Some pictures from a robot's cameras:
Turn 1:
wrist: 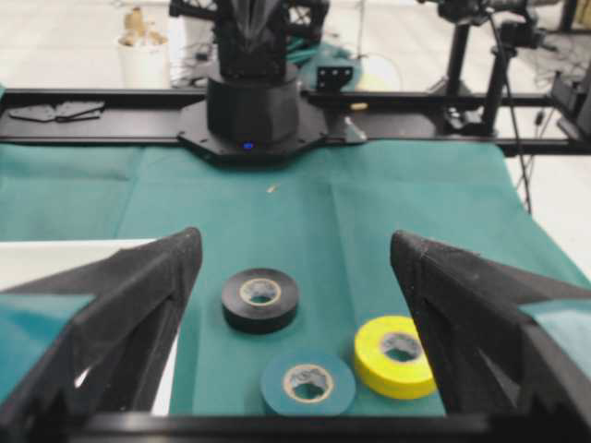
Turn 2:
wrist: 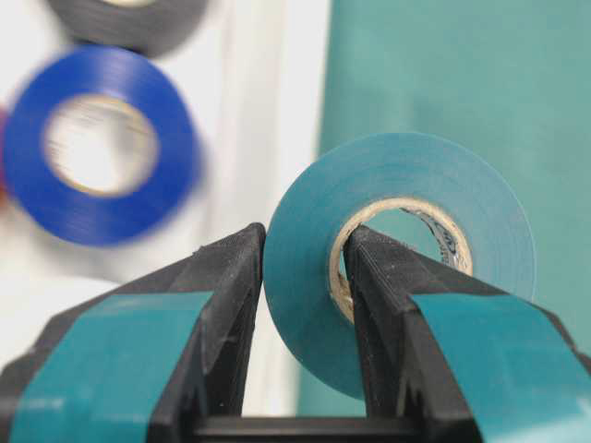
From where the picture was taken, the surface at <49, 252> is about 9.3 in away.
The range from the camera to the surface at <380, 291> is 3.9 in.
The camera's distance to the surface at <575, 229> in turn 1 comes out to 28.4 in.
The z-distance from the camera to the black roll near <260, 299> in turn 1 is 21.6 in.
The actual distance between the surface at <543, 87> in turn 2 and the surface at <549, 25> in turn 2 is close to 1.1 in.
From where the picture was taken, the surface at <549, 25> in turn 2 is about 10.1 in away.
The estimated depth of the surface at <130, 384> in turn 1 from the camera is 5.1 in.
